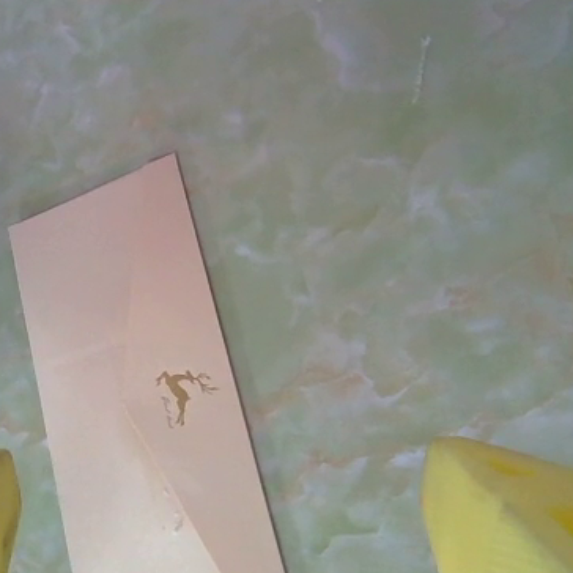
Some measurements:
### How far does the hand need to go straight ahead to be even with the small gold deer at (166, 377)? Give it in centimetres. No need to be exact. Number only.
16

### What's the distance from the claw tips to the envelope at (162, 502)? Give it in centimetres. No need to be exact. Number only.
21

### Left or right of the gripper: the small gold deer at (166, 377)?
left

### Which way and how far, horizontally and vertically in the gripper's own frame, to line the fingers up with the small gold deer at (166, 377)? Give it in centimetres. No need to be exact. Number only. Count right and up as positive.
(-2, -11)

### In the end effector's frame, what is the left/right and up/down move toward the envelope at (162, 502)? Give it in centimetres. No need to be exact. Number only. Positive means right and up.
(-2, -16)

